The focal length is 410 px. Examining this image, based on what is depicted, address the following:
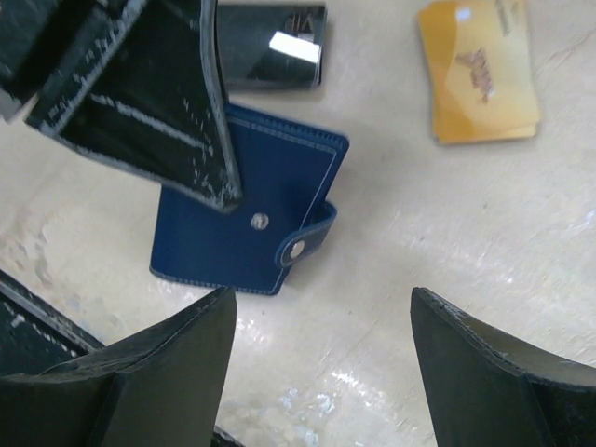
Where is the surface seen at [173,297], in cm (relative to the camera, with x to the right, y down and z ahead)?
(-8.4, 5.1, 28.1)

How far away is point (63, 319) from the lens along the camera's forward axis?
0.302m

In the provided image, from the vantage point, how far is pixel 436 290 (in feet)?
0.778

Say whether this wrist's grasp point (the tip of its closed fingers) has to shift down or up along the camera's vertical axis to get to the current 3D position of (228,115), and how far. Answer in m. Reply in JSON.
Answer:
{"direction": "up", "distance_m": 0.073}

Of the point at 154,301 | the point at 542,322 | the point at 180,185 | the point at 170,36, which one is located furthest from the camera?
the point at 154,301

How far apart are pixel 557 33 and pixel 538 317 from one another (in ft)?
0.559

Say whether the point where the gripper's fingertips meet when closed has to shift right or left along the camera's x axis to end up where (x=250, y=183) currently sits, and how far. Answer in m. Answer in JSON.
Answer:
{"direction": "left", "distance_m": 0.032}

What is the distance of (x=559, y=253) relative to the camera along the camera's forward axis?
8.70 inches

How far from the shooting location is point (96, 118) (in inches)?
5.85

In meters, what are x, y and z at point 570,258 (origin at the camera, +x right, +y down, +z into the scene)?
(0.156, 0.020, 0.219)

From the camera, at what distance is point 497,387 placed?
70mm

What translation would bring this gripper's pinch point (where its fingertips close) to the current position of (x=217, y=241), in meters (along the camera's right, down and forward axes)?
(-0.050, -0.019, 0.064)

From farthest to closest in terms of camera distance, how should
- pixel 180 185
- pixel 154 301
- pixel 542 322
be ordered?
pixel 154 301
pixel 542 322
pixel 180 185

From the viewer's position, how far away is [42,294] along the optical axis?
30.9cm

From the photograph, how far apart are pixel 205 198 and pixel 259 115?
44 millimetres

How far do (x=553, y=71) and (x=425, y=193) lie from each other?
0.346 ft

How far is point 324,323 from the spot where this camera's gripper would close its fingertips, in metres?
0.111

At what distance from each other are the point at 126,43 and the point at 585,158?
9.44 inches

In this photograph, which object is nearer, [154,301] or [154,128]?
[154,128]

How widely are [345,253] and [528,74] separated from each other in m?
0.150

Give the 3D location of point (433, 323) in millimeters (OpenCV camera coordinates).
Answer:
(39, 29, 112)

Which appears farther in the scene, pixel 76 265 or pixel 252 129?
pixel 76 265

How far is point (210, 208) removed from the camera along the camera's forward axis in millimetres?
201

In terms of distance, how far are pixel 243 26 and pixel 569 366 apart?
26.9 cm

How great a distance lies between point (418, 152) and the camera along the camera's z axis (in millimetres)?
247

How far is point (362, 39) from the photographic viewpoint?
0.864 feet
